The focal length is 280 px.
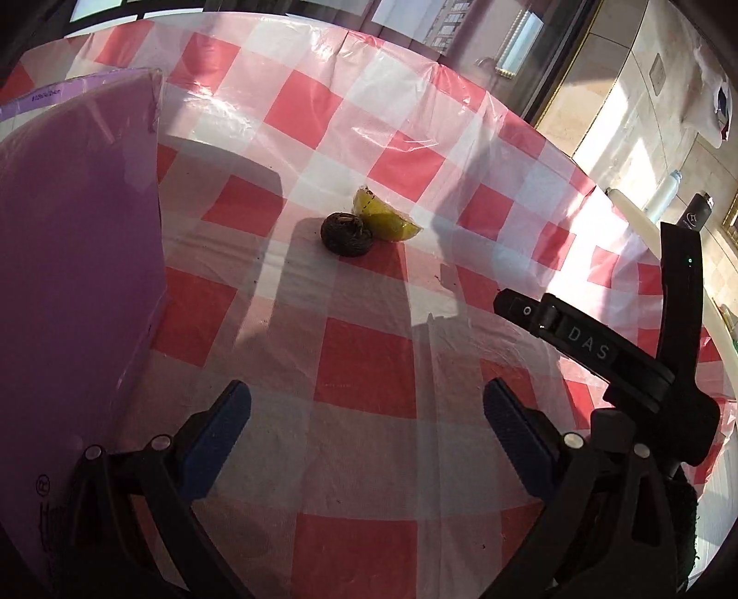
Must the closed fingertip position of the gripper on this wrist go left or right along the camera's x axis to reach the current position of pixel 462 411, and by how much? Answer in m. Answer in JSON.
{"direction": "right", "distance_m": 0.058}

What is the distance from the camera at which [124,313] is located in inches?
3.06

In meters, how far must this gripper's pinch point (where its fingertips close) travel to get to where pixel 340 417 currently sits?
0.02

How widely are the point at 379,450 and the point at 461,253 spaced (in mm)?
226

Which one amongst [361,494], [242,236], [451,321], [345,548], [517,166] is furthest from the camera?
[517,166]

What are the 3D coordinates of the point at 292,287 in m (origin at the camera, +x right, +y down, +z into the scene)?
(-0.047, -0.010, 0.175)

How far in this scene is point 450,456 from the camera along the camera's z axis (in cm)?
13.5

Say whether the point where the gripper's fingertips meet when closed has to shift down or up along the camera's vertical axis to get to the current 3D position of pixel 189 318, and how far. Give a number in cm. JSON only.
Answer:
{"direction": "up", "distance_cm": 2.7}

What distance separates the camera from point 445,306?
0.22 m

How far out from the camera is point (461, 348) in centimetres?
19.6

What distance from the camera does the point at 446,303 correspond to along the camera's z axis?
0.734 ft

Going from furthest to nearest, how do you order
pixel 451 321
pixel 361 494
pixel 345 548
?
pixel 451 321 → pixel 361 494 → pixel 345 548

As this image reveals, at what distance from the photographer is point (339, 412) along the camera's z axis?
0.13 meters

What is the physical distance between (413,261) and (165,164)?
9.40 inches

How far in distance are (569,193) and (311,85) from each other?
0.998 feet

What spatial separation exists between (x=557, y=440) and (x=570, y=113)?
55.6cm

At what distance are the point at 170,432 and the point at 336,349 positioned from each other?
0.10 meters

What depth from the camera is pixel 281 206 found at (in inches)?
8.87

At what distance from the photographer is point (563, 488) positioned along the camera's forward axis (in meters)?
0.04

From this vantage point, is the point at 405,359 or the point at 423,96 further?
the point at 423,96

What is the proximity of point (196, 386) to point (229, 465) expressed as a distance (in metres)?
0.04

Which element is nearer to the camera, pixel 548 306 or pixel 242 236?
pixel 548 306

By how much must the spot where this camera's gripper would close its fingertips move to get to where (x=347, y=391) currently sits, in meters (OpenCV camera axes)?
(-0.010, 0.011, 0.012)

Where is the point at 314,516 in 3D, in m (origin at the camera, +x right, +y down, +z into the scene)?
(-0.022, 0.089, 0.094)

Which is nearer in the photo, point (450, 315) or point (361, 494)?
point (361, 494)

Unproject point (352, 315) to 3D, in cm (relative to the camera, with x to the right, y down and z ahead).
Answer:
(-1.0, 0.7, 17.9)

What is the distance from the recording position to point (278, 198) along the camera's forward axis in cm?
22.7
